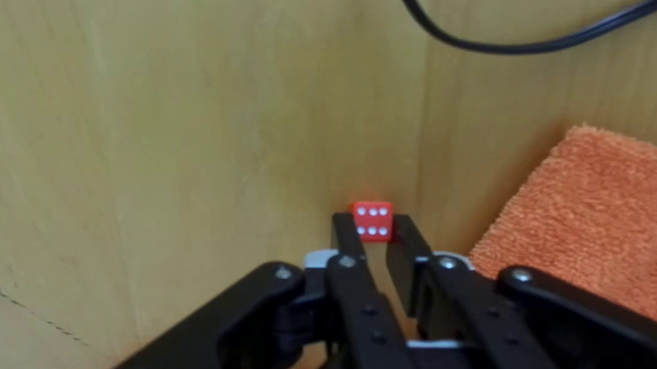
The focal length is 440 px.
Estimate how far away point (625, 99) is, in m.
0.162
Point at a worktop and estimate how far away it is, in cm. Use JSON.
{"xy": [202, 131], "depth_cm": 17.2}
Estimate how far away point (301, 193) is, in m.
0.180
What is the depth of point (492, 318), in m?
0.095
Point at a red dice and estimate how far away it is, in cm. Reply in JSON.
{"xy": [373, 221], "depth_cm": 17.1}
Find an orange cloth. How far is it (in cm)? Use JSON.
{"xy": [594, 221], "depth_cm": 15.3}
